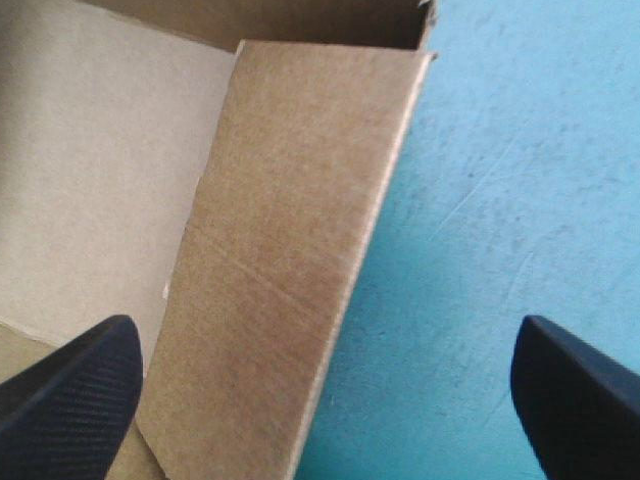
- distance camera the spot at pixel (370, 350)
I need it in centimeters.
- 27.1 centimetres
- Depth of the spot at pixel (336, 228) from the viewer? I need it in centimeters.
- 15.0 centimetres
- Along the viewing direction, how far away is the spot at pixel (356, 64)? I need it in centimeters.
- 15.1 centimetres
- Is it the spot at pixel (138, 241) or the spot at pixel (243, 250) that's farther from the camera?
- the spot at pixel (138, 241)
